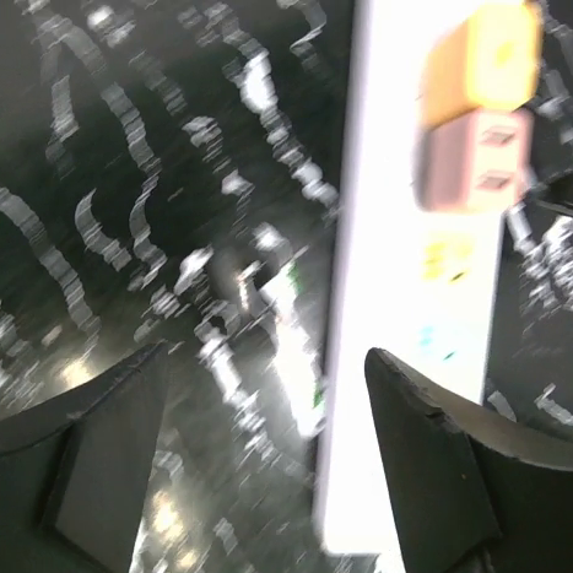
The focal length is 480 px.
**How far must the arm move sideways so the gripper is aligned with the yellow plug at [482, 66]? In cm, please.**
8.6 centimeters to the right.

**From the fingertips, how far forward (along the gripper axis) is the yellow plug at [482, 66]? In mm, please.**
114 millimeters along the approach axis.

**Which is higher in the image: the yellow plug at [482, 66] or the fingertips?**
The yellow plug at [482, 66] is higher in the image.

